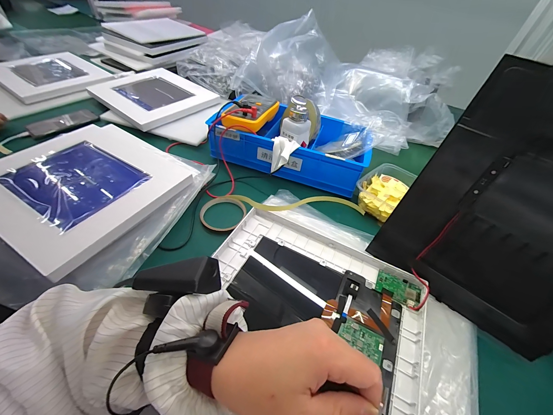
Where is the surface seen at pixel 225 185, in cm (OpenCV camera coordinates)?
(-11.4, -4.9, 53.2)

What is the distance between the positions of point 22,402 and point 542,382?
55.7 centimetres

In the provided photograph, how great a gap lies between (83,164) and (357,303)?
548 mm

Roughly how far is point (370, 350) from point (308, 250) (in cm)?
16.2

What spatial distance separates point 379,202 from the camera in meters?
0.466

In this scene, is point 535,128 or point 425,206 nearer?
point 535,128

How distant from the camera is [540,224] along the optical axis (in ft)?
0.906

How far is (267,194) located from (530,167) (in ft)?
1.232

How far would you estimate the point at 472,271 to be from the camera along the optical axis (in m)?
0.327

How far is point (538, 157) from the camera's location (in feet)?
0.849

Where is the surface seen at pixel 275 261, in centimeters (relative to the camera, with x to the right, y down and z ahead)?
(-0.5, 21.8, 96.9)

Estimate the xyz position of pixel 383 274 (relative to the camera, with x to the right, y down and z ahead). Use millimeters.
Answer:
(169, 106, 376)

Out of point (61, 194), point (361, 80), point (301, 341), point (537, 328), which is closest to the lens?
point (301, 341)

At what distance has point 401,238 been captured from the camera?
1.197 feet

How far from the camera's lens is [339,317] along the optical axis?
12.62 inches

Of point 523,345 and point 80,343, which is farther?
point 523,345

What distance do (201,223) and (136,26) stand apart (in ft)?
3.332

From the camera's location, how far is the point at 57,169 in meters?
0.431

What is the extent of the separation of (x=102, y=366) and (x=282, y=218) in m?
0.308

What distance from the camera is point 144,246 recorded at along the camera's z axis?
14.45 inches

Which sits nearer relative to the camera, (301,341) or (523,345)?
(301,341)

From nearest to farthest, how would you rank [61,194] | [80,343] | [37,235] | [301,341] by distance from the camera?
[301,341] < [80,343] < [61,194] < [37,235]

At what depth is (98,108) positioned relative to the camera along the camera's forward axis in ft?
2.333
